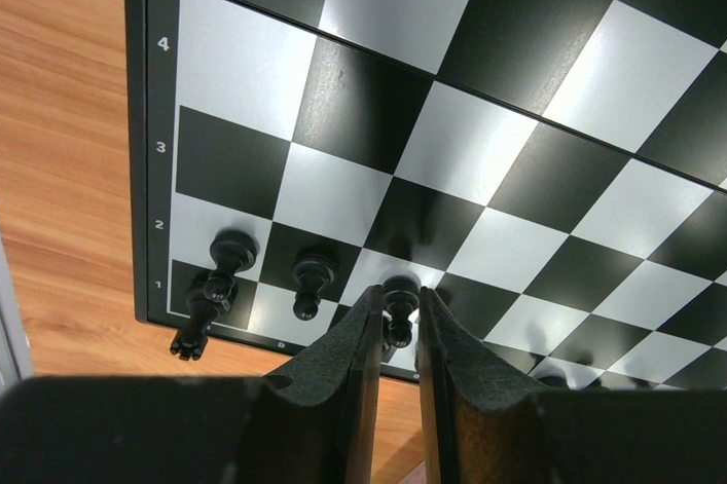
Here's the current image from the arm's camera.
Q1. If the robot's other arm moved the board at x=548, y=150 into line with this gripper, toward which side of the image would it move it?
A1. left

Q2. Determine if the board at x=548, y=150 sits right or left of the black pawn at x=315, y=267 in the picture.
A2. right

Q3. In the image, should the black pawn move up or down to reach the board at x=548, y=150?
A3. up

